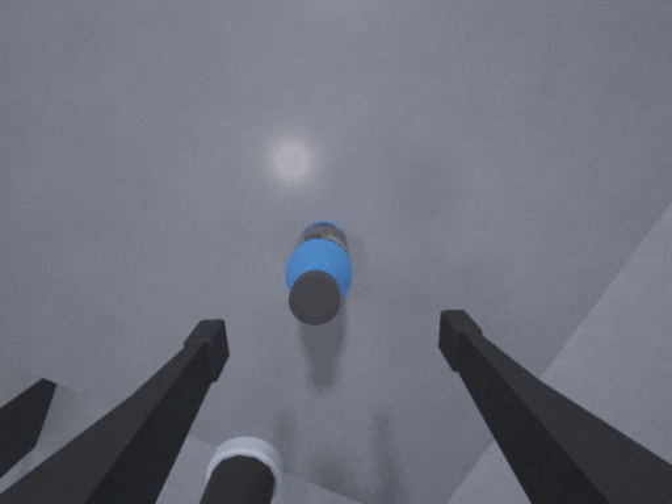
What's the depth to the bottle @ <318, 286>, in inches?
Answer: 7.2 in
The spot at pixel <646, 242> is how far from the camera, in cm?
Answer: 106.5 cm
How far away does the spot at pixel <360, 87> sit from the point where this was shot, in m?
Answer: 0.299 m
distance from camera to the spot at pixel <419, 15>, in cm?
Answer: 28.6 cm
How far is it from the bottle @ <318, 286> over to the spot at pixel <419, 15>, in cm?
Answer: 26.5 cm
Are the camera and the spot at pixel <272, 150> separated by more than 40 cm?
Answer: no
